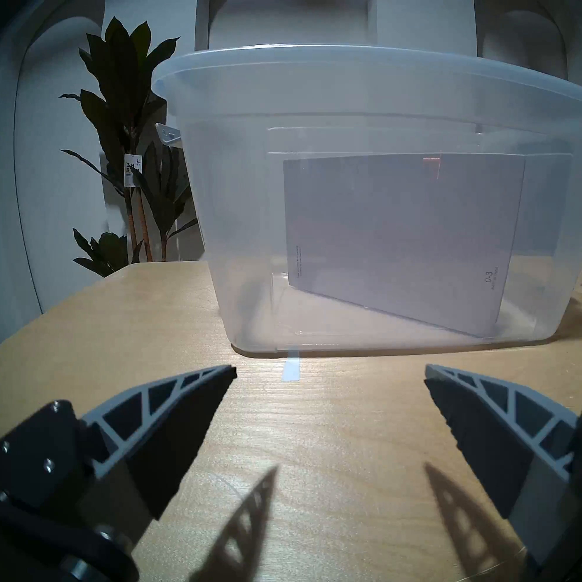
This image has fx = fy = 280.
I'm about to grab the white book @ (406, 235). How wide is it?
12.5 centimetres.
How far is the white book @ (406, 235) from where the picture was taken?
21.1 centimetres.
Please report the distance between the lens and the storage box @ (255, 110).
16.6 centimetres.
